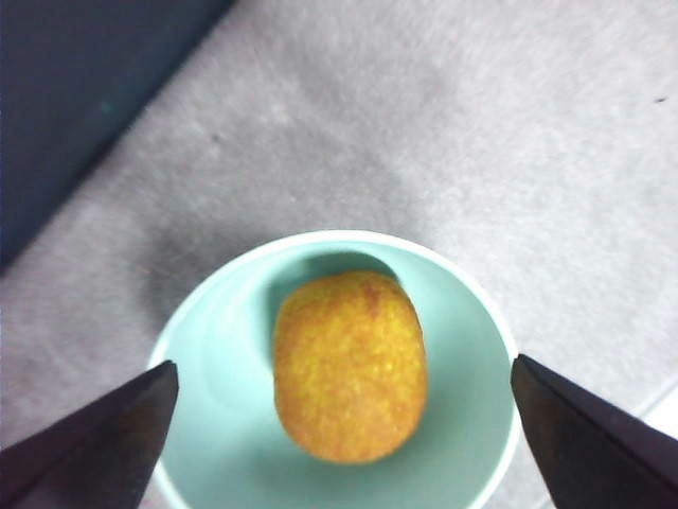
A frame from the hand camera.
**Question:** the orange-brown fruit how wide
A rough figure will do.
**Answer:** 5 cm

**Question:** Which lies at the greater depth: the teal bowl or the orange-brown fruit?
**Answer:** The teal bowl

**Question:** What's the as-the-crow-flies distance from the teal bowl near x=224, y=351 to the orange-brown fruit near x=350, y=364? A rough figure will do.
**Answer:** 6 cm

